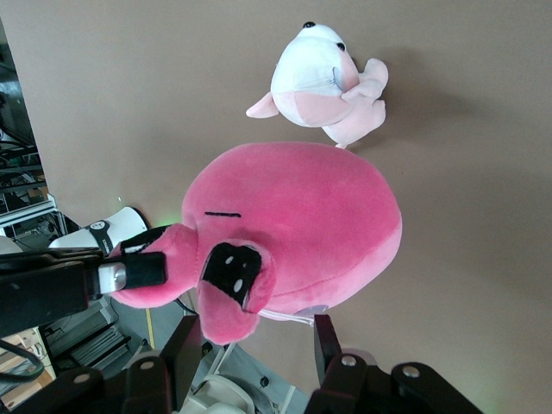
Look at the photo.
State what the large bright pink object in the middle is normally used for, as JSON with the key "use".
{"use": "cuddling, play or decoration"}

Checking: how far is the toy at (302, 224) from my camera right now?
0.208 m

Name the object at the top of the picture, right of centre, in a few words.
A pink and white plush toy

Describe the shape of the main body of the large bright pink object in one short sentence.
Its main body is plump and rounded, roughly like an egg.

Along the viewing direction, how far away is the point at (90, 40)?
0.872 m

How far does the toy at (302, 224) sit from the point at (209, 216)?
0.060 m

